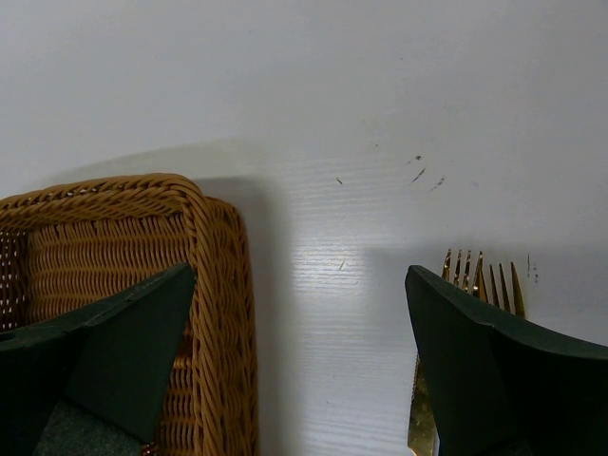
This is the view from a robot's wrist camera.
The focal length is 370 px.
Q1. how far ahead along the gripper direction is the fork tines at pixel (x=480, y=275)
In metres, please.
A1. 0.041 m

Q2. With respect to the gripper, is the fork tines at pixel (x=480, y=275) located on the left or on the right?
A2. right

